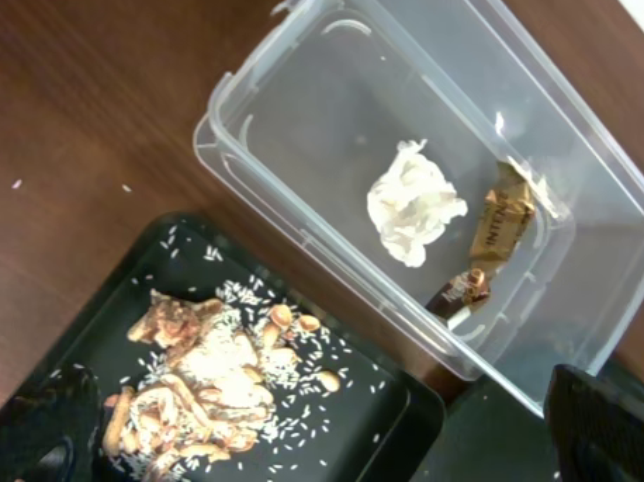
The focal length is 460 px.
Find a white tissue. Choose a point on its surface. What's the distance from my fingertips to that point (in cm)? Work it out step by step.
Where the fingertips would meet: at (322, 391), depth ~ 9.5 cm
White tissue: at (415, 203), depth ~ 34.8 cm
Ahead = object depth - fingertip depth = 34.8 - 9.5 = 25.3 cm
Right of the fingertips ~ 6.8 cm
Down from the fingertips ~ -5.4 cm
Total distance = sqrt(ahead**2 + right**2 + down**2) = sqrt(25.3**2 + 6.8**2 + (-5.4)**2) = 26.7 cm
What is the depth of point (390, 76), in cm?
37.8
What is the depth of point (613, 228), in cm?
38.3
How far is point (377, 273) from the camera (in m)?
0.273
